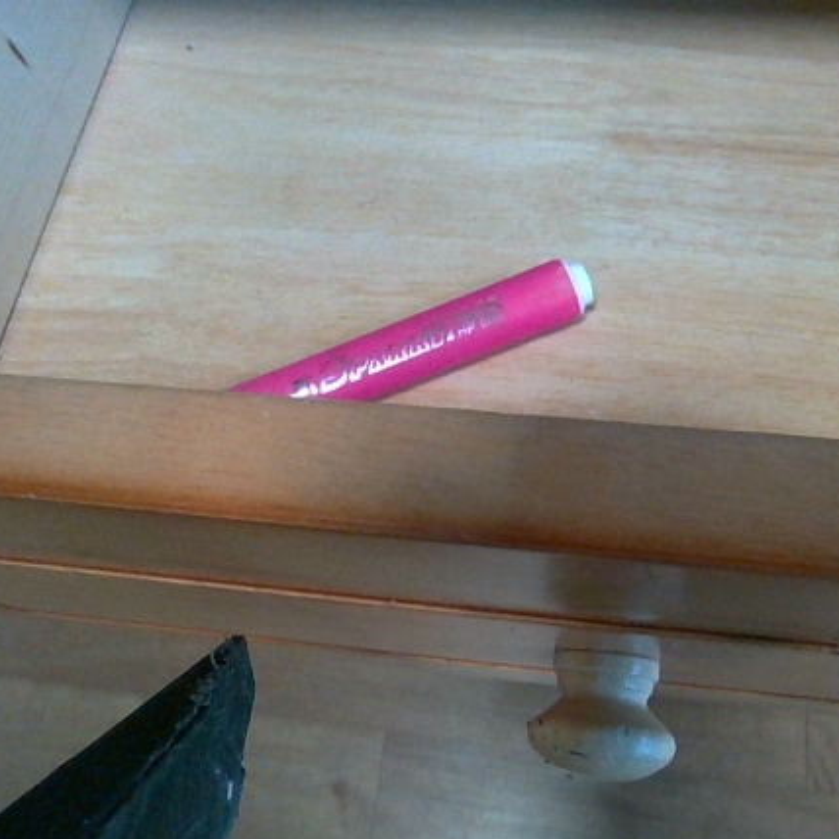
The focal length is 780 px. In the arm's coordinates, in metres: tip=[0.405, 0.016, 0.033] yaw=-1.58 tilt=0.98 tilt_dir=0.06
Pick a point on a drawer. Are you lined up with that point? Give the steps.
Drawer: at (453, 481)
Where the gripper would land if it went straight down: (554, 654)
Gap right in the image ≈ -0.009 m
Gap up in the image ≈ 0.010 m
Image right, in the arm's axes = (cos(yaw), sin(yaw)) = (cos(-1.58), sin(-1.58)) = (-0.009, -1.000)
Image up, in the arm's axes = (-sin(yaw), cos(yaw)) = (1.000, -0.009)
Move = gap right * image right + gap up * image up = -0.009 * (-0.009, -1.000) + 0.010 * (1.000, -0.009) = (0.010, 0.009) m
Goal = tip + move = (0.405, 0.016) + (0.010, 0.009) = (0.415, 0.025) m
Length of the move = sqrt(0.010^2 + 0.009^2) = 0.013 m
Lined up (within 0.02 m)? 0.013 < 0.02, so yes
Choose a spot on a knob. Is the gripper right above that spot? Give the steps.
Knob: at (600, 718)
Where the gripper would land if it went straight down: (554, 654)
Gap right in the image ≈ 0.006 m
Gap up in the image ≈ -0.004 m
Image right, in the arm's axes = (cos(yaw), sin(yaw)) = (cos(-1.58), sin(-1.58)) = (-0.009, -1.000)
Image up, in the arm's axes = (-sin(yaw), cos(yaw)) = (1.000, -0.009)
Move = gap right * image right + gap up * image up = 0.006 * (-0.009, -1.000) + (-0.004) * (1.000, -0.009) = (-0.004, -0.006) m
Goal = tip + move = (0.405, 0.016) + (-0.004, -0.006) = (0.401, 0.010) m
Length of the move = sqrt((-0.004)^2 + (-0.006)^2) = 0.007 m
Lined up (within 0.02 m)? 0.007 < 0.02, so yes
